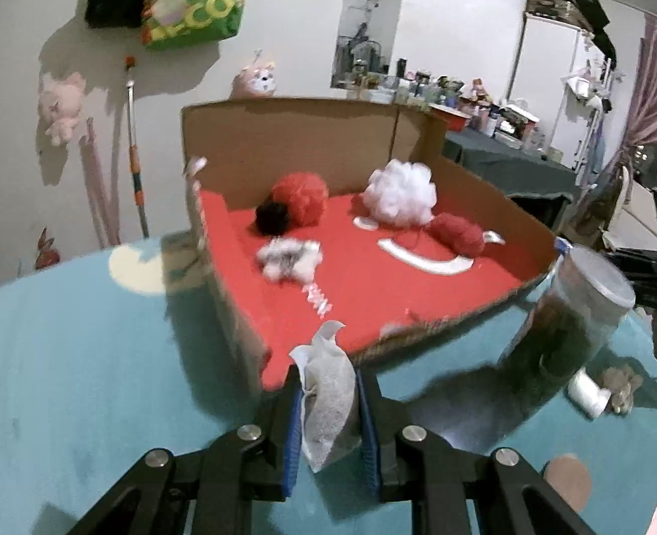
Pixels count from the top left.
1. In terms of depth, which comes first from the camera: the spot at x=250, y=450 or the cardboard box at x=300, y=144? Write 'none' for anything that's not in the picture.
The spot at x=250, y=450
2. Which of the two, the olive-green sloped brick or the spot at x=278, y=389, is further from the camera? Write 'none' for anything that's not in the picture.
none
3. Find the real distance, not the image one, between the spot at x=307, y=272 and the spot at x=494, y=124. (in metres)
Roughly 1.42m
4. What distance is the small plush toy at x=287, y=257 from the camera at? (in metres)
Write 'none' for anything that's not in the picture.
Roughly 0.28m
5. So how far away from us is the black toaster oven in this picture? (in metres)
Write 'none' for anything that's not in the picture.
none
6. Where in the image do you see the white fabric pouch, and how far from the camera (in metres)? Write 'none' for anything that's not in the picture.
x=330, y=401, 0.10m
